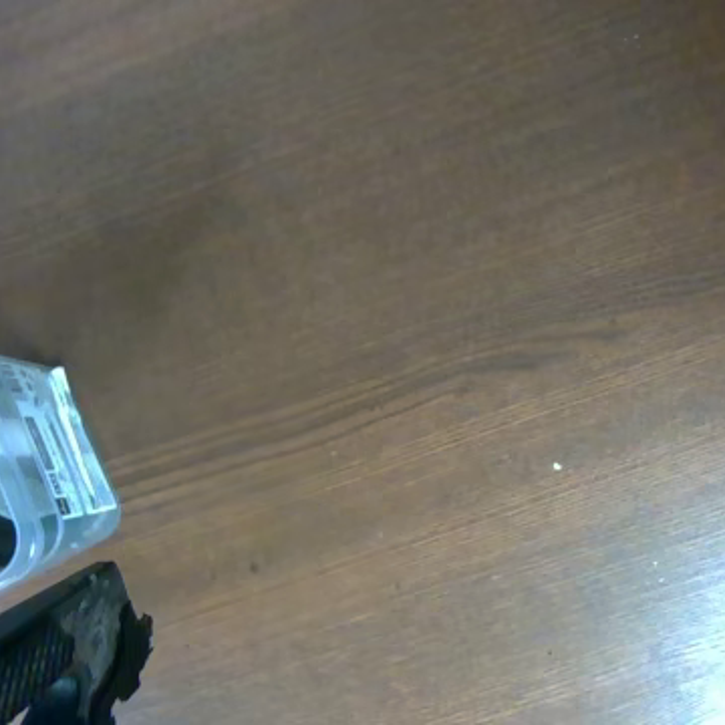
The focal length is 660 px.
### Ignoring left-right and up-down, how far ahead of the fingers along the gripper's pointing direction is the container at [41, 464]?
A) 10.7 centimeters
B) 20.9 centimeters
B)

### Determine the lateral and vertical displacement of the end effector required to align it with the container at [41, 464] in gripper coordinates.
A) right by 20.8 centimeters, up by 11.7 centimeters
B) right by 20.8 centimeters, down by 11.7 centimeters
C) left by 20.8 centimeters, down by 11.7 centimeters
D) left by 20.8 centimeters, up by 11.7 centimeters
C)

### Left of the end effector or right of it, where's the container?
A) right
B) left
B)

